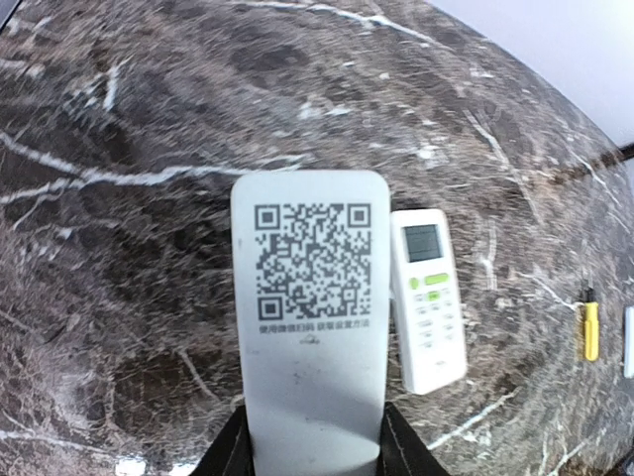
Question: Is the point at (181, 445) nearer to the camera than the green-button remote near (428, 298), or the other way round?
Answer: point at (181, 445)

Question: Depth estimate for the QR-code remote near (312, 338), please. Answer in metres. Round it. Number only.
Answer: 0.07

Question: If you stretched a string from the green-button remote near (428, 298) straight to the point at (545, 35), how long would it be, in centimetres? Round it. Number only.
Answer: 48

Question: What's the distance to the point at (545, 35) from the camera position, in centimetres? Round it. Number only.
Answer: 37

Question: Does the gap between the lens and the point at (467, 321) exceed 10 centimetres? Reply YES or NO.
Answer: YES

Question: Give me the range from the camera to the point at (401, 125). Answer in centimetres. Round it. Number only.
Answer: 28

